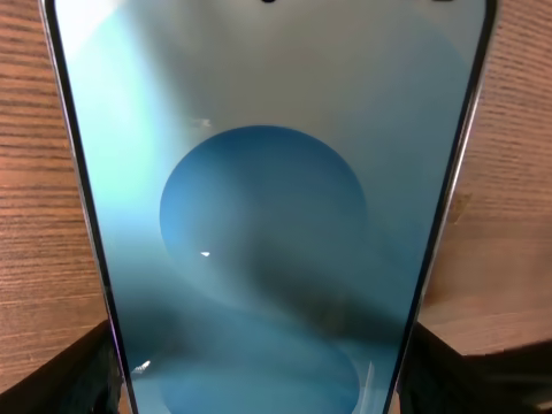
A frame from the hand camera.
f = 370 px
distance from camera to the phone located at (x=265, y=219), in inches?

2.9 inches

distance from camera to the spot at pixel (x=36, y=207), in inches?

4.0 inches

distance from camera to the spot at pixel (x=45, y=381), in inches?

2.4 inches

